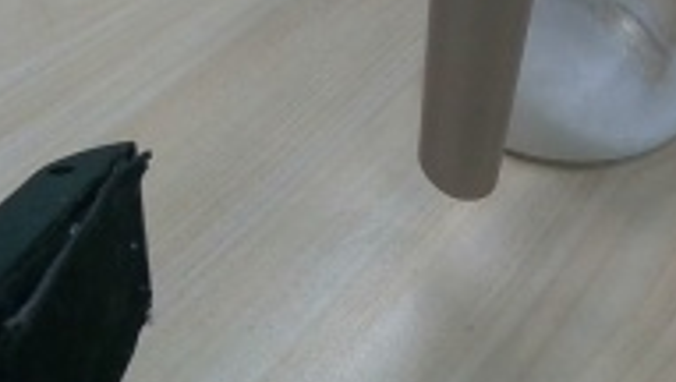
[request] What is the distance between pixel 405,72 and pixel 90,171, measured point to point? Give it in m. Leave out the unit.
[reply] 0.139
[request] I want to know how far pixel 23,125 is from pixel 458,143. Give it in m. Leave out the unit.
[reply] 0.125
[request] From the camera, how far is pixel 37,146? Give it in m. Leave out the unit.
[reply] 0.206
[request] camera distance: pixel 458,143 less than pixel 23,125? Yes or no?
[reply] Yes
[request] From where this photo was taken, how far away is pixel 405,72? Give it in m. Leave out the unit.
[reply] 0.216
[request] please estimate depth for pixel 1,323
Give it in m. Leave out the unit.
[reply] 0.068
[request] What distance is pixel 90,171 from the camera at? Give it in m. Leave out the unit.
[reply] 0.090
